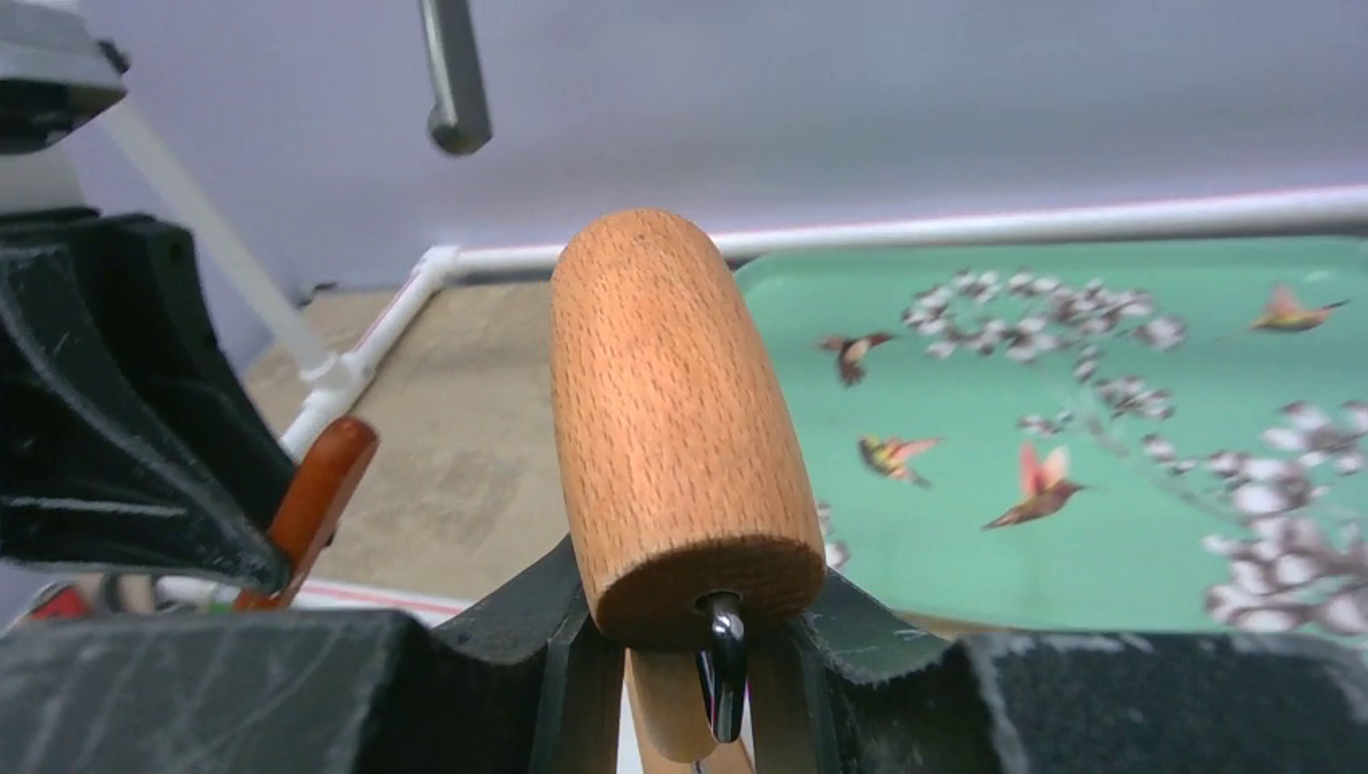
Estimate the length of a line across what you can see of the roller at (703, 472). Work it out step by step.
True size ≈ 2.7 cm
Edge pixels: (567, 511), (797, 447)
Apparent size = √((797 - 567)² + (511 - 447)²) = 239 px
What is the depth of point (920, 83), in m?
0.503
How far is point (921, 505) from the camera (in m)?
0.410
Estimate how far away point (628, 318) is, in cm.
8.6
